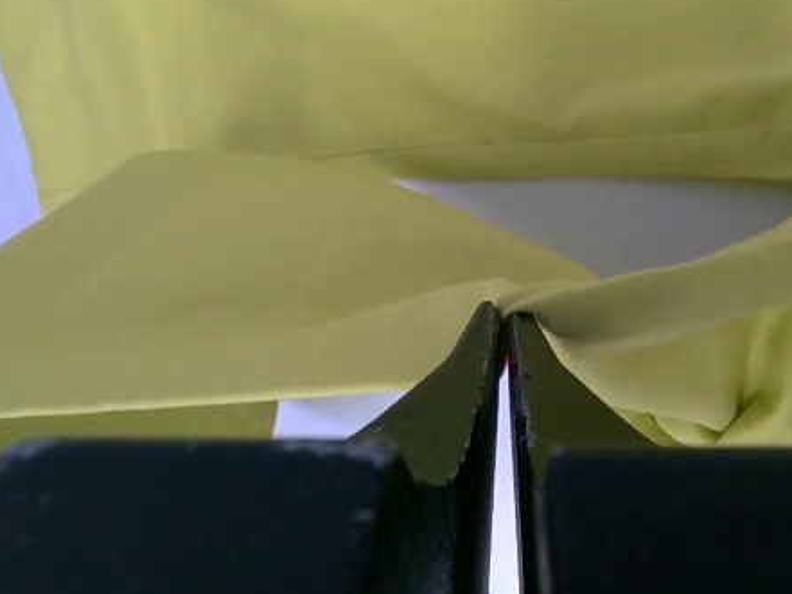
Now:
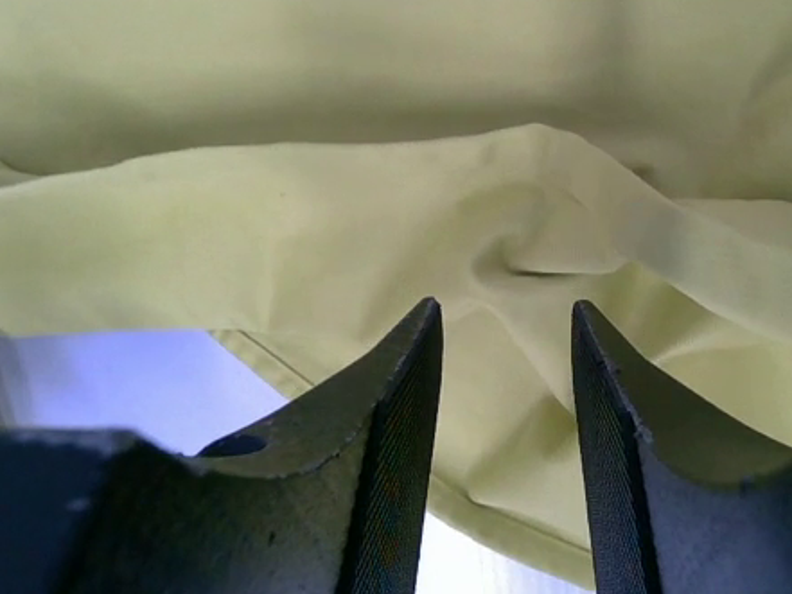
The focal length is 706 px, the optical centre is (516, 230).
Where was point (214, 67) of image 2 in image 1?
[448, 0]
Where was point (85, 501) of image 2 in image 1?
on the gripper
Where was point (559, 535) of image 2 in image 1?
hidden
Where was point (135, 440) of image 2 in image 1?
on the gripper
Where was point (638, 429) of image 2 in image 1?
on the gripper
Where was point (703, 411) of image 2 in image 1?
on the gripper
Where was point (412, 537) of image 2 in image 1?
on the gripper
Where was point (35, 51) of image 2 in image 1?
out of view
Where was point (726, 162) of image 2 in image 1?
out of view
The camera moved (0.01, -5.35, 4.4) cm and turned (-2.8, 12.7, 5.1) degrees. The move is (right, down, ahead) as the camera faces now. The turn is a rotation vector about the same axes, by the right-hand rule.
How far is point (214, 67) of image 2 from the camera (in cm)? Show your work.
Match in image 1: (448, 0)
Lens distortion: small
Corrected for the turn = (448, 0) rotated by (2.8, -12.7, -5.1) degrees = (257, -37)
Parallax in y = -37 - 67 = -104 px
Pixels from centre = -37 - 230 = -267 px
Depth = (focal length * move down - pixels from centre * move ahead) / parallax = (706 * (-5.35) - (-267) * 4.4) / (-104) = (-3777.1 - (-1174.8)) / (-104) = -2602.3 / (-104) = 25.0 cm
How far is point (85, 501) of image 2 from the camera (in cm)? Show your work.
Match in image 1: it moves with the camera, so can't triangulate
Depth ≈ 3.2 cm
